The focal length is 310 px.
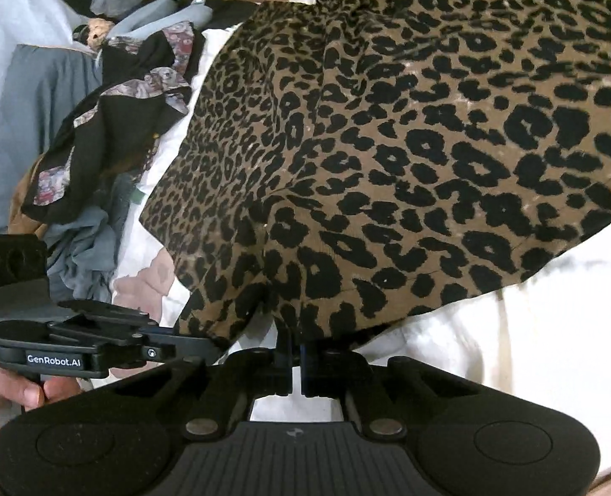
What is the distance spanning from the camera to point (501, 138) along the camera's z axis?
14.0 centimetres

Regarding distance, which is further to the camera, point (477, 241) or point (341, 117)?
point (341, 117)

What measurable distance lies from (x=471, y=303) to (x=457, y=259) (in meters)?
0.023

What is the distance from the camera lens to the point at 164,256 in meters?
0.366

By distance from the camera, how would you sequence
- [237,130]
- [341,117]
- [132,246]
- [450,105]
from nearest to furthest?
1. [450,105]
2. [341,117]
3. [237,130]
4. [132,246]

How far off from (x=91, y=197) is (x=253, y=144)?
1.117ft

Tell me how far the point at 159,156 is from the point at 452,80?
1.560 ft

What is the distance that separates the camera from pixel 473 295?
0.131 m

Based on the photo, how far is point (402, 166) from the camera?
0.587ft

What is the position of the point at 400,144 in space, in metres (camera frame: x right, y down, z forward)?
(0.060, -0.065, 0.183)

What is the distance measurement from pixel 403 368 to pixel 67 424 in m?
0.090

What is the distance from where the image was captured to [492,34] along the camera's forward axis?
15.5 centimetres

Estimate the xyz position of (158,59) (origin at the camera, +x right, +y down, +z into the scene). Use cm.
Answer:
(-25.8, -34.2, 43.6)

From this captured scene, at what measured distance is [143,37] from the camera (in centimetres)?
46.4

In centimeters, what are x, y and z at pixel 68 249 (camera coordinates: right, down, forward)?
(-43.8, -0.4, 45.5)

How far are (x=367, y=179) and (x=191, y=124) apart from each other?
0.339 meters

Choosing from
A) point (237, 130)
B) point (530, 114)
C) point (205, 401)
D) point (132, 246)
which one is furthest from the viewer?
point (132, 246)

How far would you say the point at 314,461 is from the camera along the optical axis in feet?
0.155

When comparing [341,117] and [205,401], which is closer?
[205,401]

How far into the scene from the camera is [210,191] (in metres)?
0.330

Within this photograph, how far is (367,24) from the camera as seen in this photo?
0.726ft

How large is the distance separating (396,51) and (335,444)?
0.840ft

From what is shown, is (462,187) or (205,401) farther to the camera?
(462,187)
